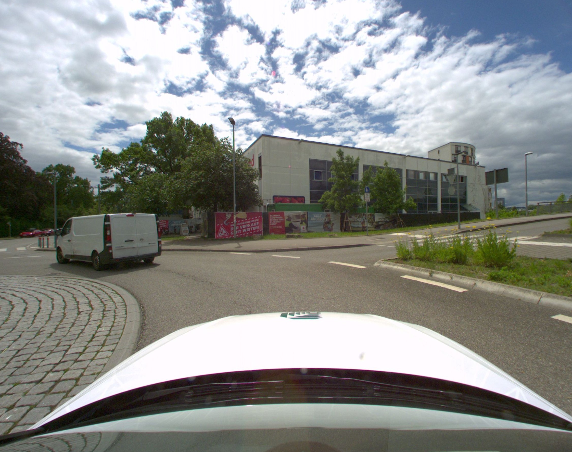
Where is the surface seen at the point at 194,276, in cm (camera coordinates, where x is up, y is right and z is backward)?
(-142, -260, -726)

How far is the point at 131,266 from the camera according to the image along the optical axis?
31.2 feet

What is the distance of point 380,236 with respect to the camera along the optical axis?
49.8 feet

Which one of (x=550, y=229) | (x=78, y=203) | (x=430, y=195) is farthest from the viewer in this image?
(x=78, y=203)

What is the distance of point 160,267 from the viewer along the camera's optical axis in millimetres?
8900

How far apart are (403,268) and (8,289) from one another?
1007cm

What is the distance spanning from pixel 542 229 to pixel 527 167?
1422 centimetres

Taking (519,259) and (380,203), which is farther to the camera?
(380,203)

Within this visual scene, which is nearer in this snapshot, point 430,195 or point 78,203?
point 430,195

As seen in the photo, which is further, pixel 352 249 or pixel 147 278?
pixel 352 249

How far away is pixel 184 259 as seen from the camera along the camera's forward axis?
10.8 meters

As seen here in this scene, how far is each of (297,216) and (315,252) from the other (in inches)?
388

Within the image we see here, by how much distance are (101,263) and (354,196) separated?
18387mm

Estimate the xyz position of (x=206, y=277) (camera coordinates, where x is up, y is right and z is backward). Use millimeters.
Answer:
(-1423, -2238, -7119)

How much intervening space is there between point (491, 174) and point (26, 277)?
30.9m

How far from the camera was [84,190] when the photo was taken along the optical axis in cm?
7706

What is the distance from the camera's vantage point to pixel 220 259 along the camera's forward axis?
1015 centimetres

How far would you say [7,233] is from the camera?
47.3m

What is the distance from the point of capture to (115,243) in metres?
8.26

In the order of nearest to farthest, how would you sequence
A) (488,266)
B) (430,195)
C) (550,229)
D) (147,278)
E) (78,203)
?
(488,266) < (147,278) < (550,229) < (430,195) < (78,203)

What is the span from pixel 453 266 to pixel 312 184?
905 inches

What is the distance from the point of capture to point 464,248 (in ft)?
25.8

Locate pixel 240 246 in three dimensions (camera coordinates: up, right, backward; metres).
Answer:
(-1.09, -2.46, -13.60)
